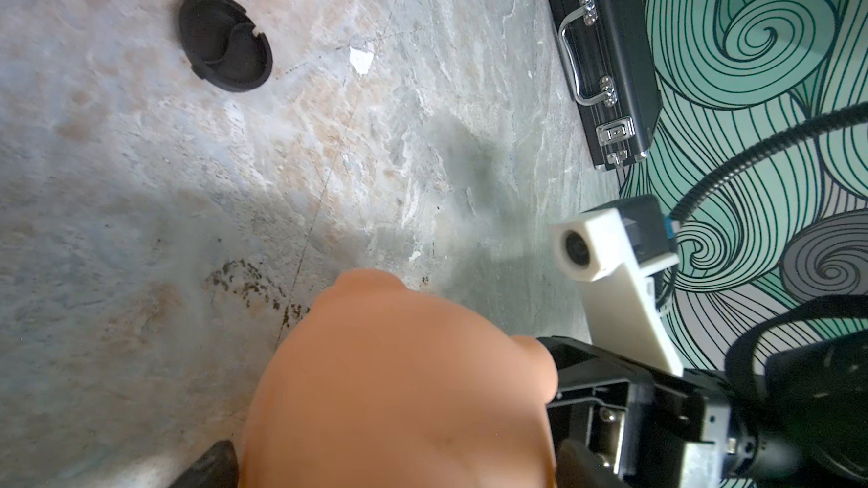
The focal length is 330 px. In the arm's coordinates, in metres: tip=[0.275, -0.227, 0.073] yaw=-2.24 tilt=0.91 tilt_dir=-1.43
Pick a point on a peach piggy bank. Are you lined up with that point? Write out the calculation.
Peach piggy bank: pixel (396, 453)
Going straight down, the gripper lands at: (391, 453)
Gap right in the picture ~ -0.013 m
Gap up in the picture ~ 0.008 m
Picture right, in the arm's axes = (cos(yaw), sin(yaw)) = (cos(-2.24), sin(-2.24)) = (-0.620, -0.784)
Picture up, in the arm's axes = (-sin(yaw), cos(yaw)) = (0.784, -0.620)
Move = gap right * picture right + gap up * picture up = -0.013 * (-0.620, -0.784) + 0.008 * (0.784, -0.620) = (0.014, 0.005) m
Target = tip + move = (0.275, -0.227) + (0.014, 0.005) = (0.289, -0.222) m
Distance to move = sqrt(0.014**2 + 0.005**2) = 0.015 m
Lined up (within 0.02 m)? 0.015 < 0.02, so yes
